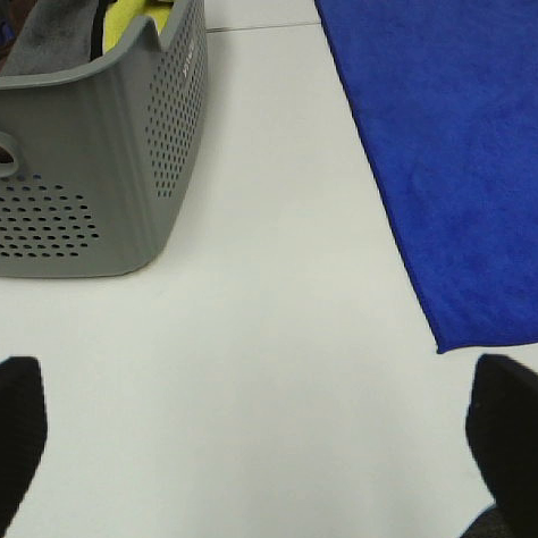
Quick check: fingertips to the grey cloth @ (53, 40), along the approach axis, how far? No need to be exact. 38 cm
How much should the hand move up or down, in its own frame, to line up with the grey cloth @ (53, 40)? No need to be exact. 7 cm up
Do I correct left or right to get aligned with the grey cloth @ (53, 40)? left
